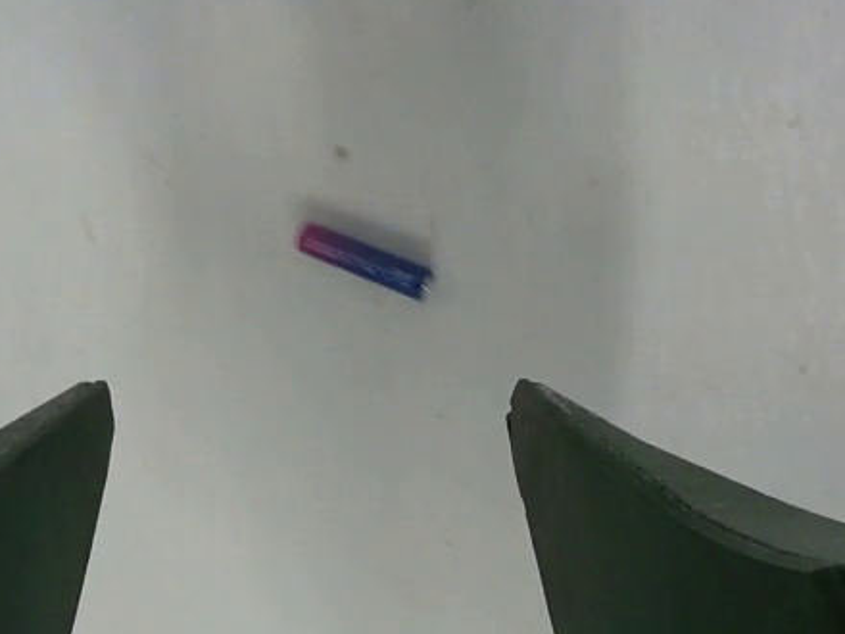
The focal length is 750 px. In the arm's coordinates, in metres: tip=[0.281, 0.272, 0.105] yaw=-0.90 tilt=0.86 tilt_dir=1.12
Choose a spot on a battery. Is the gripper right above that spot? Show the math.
Battery: at (386, 269)
Where the gripper would land: (446, 338)
Offset right in the image ~ -0.017 m
Offset up in the image ~ 0.021 m
Image right, in the arm's axes = (cos(yaw), sin(yaw)) = (cos(-0.90), sin(-0.90)) = (0.622, -0.783)
Image up, in the arm's axes = (-sin(yaw), cos(yaw)) = (0.783, 0.622)
Move = offset right * image right + offset up * image up = -0.017 * (0.622, -0.783) + 0.021 * (0.783, 0.622) = (0.006, 0.026) m
Target = tip + move = (0.281, 0.272) + (0.006, 0.026) = (0.287, 0.298) m
Distance to move = sqrt(0.006**2 + 0.026**2) = 0.027 m
Lined up (within 0.02 m)? 0.027 >= 0.02, so no
